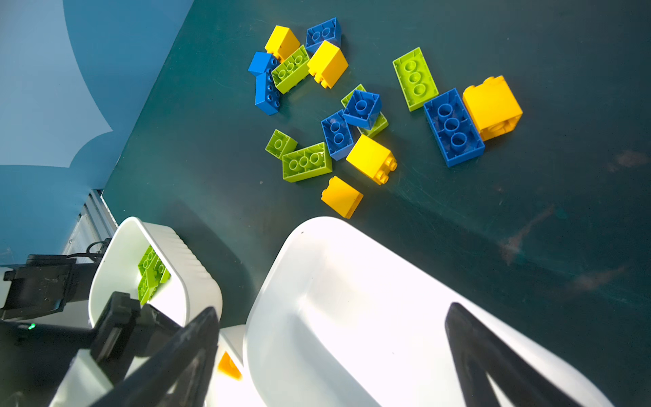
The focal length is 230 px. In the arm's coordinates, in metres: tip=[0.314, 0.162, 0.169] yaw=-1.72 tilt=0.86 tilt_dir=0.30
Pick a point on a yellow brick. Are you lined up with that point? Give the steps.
Yellow brick: pixel (489, 99)
Spot straight below the gripper: (394, 284)
Offset right in the picture ≈ 0.100 m
Offset up in the picture ≈ 0.149 m
Picture right, in the arm's axes = (cos(yaw), sin(yaw)) = (cos(-1.72), sin(-1.72)) = (-0.149, -0.989)
Picture up, in the arm's axes = (-sin(yaw), cos(yaw)) = (0.989, -0.149)
Move = offset right * picture right + offset up * picture up = 0.100 * (-0.149, -0.989) + 0.149 * (0.989, -0.149) = (0.132, -0.121) m
Goal = tip + move = (0.314, 0.162) + (0.132, -0.121) = (0.446, 0.041) m
Distance to move = sqrt(0.132^2 + (-0.121)^2) = 0.179 m
Lined up (within 0.02 m)? 0.179 >= 0.02, so no
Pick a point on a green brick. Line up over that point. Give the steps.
Green brick: pixel (419, 89)
Spot straight below the gripper: (394, 284)
Offset right in the picture ≈ 0.045 m
Offset up in the picture ≈ 0.192 m
Picture right, in the arm's axes = (cos(yaw), sin(yaw)) = (cos(-1.72), sin(-1.72)) = (-0.149, -0.989)
Picture up, in the arm's axes = (-sin(yaw), cos(yaw)) = (0.989, -0.149)
Move = offset right * picture right + offset up * picture up = 0.045 * (-0.149, -0.989) + 0.192 * (0.989, -0.149) = (0.183, -0.073) m
Goal = tip + move = (0.314, 0.162) + (0.183, -0.073) = (0.497, 0.089) m
Distance to move = sqrt(0.183^2 + (-0.073)^2) = 0.197 m
Lined up before moving (within 0.02 m)? 0.197 >= 0.02, so no
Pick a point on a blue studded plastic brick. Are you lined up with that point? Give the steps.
Blue studded plastic brick: pixel (457, 137)
Spot straight below the gripper: (394, 284)
Offset right in the picture ≈ 0.073 m
Offset up in the picture ≈ 0.127 m
Picture right, in the arm's axes = (cos(yaw), sin(yaw)) = (cos(-1.72), sin(-1.72)) = (-0.149, -0.989)
Picture up, in the arm's axes = (-sin(yaw), cos(yaw)) = (0.989, -0.149)
Move = offset right * picture right + offset up * picture up = 0.073 * (-0.149, -0.989) + 0.127 * (0.989, -0.149) = (0.115, -0.091) m
Goal = tip + move = (0.314, 0.162) + (0.115, -0.091) = (0.429, 0.071) m
Distance to move = sqrt(0.115^2 + (-0.091)^2) = 0.147 m
Lined up (within 0.02 m)? 0.147 >= 0.02, so no
